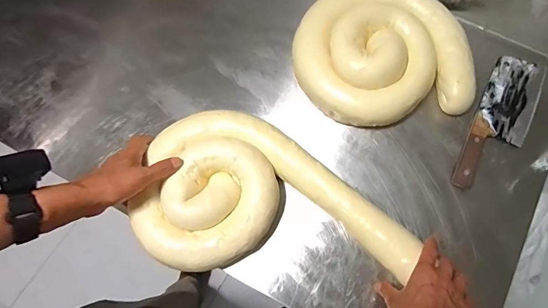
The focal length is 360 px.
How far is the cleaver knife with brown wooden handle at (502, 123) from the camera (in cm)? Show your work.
Opposite edges: (515, 57), (464, 190)
Physical span ≈ 24.2 cm
Span in the image = sqrt((515 - 464)^2 + (190 - 57)^2) = 142 px
Depth = focal length * physical span / span in the image = 360 * 24.2 / 142 = 61.4 cm
